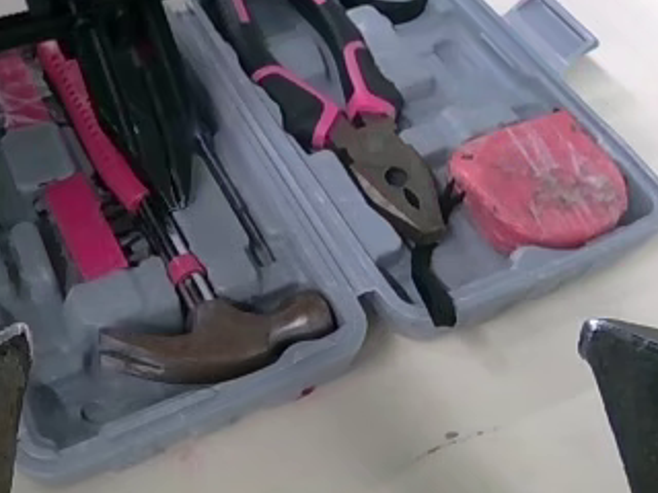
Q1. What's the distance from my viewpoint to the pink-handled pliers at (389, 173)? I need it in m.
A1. Approximately 0.305 metres.

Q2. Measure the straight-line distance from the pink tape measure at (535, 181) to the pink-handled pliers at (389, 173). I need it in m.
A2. Approximately 0.052 metres.

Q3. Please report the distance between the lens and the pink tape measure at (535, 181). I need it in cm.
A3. Approximately 30.3 centimetres.

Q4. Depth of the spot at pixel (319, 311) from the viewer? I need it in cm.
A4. Approximately 26.3 centimetres.

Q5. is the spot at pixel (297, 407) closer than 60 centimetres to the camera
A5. Yes.

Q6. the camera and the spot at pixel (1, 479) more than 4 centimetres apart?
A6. Yes.

